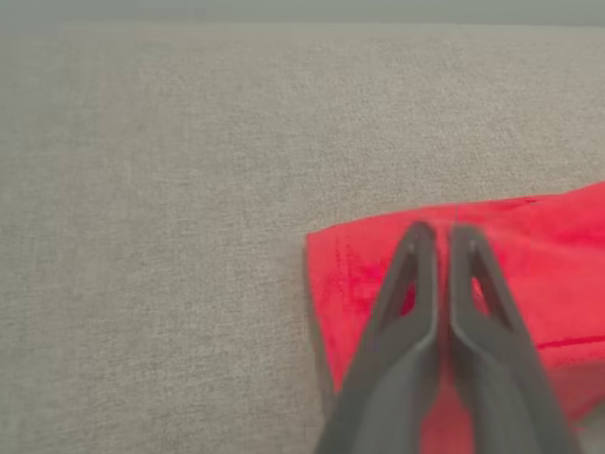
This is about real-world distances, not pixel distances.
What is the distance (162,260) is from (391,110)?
0.141m

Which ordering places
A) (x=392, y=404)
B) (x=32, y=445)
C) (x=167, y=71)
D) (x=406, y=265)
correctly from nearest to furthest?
(x=392, y=404)
(x=406, y=265)
(x=32, y=445)
(x=167, y=71)

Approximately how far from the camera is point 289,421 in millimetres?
221

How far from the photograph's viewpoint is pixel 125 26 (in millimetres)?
374

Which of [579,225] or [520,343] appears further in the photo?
[579,225]

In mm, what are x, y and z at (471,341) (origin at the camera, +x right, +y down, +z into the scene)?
(22, 16, 77)

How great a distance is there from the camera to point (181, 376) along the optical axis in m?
0.232

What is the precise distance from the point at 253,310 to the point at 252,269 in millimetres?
19

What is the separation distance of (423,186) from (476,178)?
0.096 feet

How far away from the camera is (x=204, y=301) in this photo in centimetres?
25.0

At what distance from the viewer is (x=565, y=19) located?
2.268 ft

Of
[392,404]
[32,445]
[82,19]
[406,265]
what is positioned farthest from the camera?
[82,19]

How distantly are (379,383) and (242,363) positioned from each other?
0.531ft

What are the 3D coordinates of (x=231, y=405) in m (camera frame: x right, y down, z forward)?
(-0.023, 0.063, 0.226)

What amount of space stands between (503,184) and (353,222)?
82 millimetres

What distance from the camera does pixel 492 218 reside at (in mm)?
247

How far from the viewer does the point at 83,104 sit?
324 mm

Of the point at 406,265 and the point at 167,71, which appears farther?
the point at 167,71

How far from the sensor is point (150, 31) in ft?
1.211

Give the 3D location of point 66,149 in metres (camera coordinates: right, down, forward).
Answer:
(-0.108, -0.037, 0.304)

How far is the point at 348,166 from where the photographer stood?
293mm

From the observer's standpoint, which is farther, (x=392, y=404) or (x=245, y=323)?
(x=245, y=323)

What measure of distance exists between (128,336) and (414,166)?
14.6 cm
